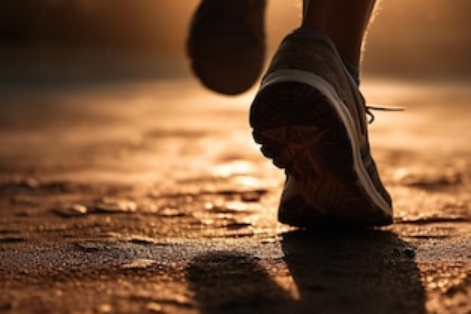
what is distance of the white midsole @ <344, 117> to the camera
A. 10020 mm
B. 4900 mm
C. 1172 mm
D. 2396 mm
C
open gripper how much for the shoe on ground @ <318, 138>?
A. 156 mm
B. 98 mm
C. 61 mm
B
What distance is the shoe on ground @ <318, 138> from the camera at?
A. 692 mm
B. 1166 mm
B
